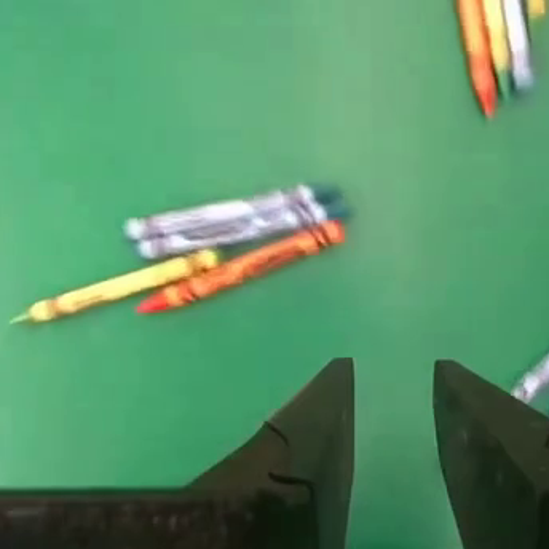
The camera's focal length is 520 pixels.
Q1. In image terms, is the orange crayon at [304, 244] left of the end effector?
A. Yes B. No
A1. A. Yes

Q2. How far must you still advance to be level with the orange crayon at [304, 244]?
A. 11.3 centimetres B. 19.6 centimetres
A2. A. 11.3 centimetres

